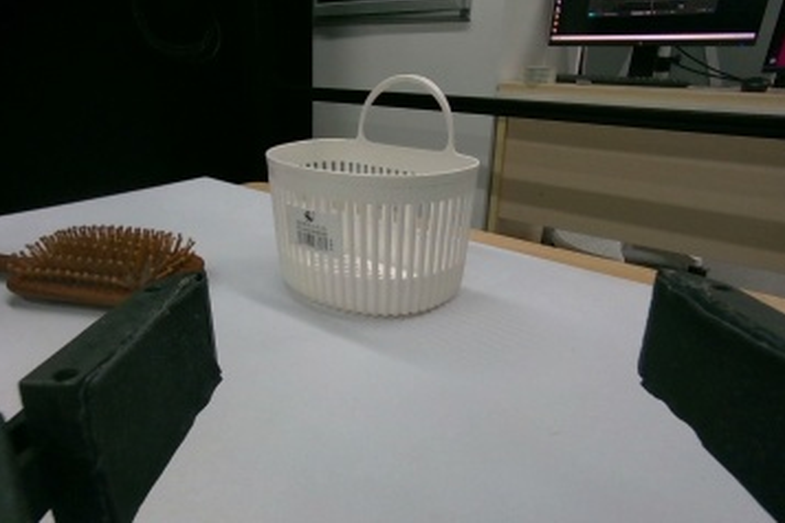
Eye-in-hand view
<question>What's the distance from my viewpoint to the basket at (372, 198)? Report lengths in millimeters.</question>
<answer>Around 292 mm</answer>
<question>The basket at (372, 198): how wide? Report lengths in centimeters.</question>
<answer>Around 14.2 cm</answer>
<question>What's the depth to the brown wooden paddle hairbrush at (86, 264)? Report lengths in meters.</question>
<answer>Around 0.332 m</answer>
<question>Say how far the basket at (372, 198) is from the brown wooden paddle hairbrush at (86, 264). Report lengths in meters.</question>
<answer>Around 0.209 m</answer>
